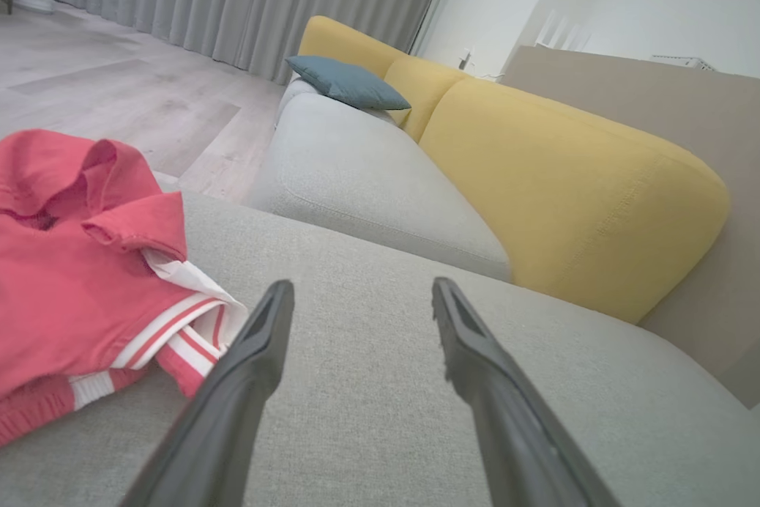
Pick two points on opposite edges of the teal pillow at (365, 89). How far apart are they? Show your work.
True size ≈ 64.3 cm
Opposite edges: (287, 58), (409, 107)
Apparent size = √((409 − 287)² + (107 − 58)²) = 131 px
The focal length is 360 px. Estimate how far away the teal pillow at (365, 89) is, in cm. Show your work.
Distance = focal length × true size ÷ apparent size = 360 × 64.3 ÷ 131 = 176.7 cm
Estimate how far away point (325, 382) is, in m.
0.263
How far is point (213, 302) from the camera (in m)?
0.234
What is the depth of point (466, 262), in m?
0.729
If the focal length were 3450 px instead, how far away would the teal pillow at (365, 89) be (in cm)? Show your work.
Distance = focal length × true size ÷ apparent size = 3450 × 64.3 ÷ 131 = 1693.4 cm
